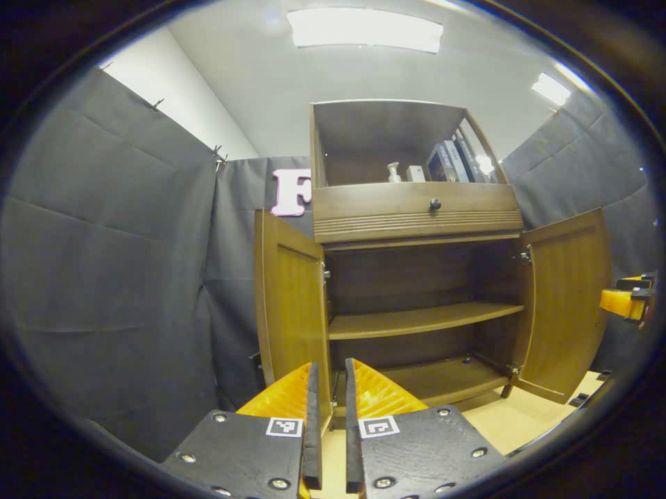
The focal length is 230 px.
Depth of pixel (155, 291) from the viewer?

609 millimetres.

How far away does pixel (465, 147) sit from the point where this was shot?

643 millimetres.

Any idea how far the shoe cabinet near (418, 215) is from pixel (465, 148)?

497 millimetres.

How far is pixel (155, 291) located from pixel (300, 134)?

2581 millimetres.

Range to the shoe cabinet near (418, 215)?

457 millimetres.

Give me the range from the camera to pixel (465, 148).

643 millimetres.

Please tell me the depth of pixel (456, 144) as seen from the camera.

674 millimetres.

